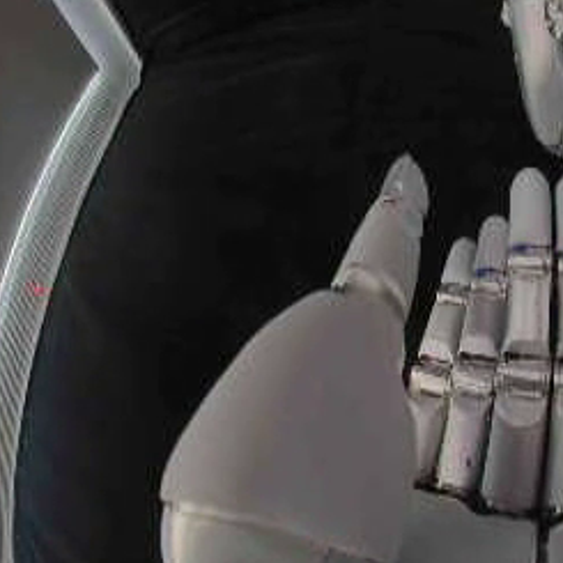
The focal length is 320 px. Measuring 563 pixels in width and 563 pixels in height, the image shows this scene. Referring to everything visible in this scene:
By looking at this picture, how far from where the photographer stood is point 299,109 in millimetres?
870

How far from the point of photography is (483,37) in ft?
2.370

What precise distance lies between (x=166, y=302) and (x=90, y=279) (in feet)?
1.477

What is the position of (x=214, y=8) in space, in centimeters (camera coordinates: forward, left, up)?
(120.2, 34.8, 94.4)

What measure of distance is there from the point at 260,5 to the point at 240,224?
87.3 centimetres

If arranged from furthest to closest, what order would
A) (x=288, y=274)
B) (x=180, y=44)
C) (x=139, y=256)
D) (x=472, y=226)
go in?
(x=180, y=44), (x=139, y=256), (x=288, y=274), (x=472, y=226)

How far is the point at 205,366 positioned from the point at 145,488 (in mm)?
297

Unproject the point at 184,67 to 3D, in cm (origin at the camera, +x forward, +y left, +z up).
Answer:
(128.3, 46.5, 74.7)

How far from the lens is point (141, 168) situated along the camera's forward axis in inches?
44.70

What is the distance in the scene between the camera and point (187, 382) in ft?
2.384

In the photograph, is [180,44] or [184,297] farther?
[180,44]

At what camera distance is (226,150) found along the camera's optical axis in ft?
3.076

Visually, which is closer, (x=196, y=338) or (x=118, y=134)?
(x=196, y=338)

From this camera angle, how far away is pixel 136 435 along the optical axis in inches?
29.40

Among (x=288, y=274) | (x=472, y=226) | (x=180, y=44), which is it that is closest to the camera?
(x=472, y=226)

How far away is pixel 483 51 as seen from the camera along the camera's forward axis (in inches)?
27.60

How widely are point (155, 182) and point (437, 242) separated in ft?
3.019

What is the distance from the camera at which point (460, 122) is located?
64.7 centimetres

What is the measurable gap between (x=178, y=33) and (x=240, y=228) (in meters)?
1.061

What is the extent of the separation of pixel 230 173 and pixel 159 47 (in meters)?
0.979

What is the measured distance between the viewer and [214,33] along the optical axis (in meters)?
1.275

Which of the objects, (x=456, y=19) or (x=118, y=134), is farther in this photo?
(x=118, y=134)

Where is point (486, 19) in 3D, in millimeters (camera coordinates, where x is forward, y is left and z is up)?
(749, -617, 726)
